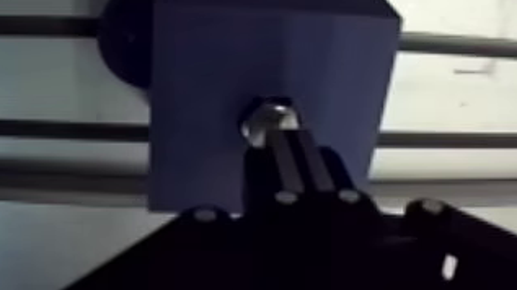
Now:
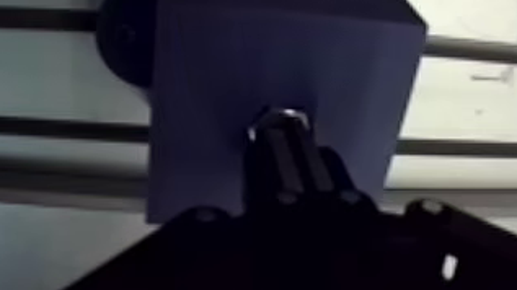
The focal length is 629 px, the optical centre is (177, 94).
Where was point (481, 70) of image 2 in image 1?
[464, 64]
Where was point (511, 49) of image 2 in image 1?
[491, 43]
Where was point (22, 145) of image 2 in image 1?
[29, 147]
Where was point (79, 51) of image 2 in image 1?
[81, 55]
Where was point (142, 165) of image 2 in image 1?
[144, 163]
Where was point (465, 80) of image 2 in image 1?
[448, 74]
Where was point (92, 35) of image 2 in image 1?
[94, 40]
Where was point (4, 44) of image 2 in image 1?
[11, 51]
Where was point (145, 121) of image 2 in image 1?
[146, 120]
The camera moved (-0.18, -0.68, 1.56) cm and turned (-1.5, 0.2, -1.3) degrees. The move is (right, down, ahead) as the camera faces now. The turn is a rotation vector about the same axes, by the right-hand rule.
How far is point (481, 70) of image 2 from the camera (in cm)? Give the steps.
In image 1: (464, 64)
Lens distortion: too large to triangulate
Estimated depth ≈ 24.6 cm
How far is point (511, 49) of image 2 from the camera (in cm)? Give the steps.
In image 1: (491, 43)
Lens distortion: too large to triangulate
Estimated depth ≈ 24.8 cm
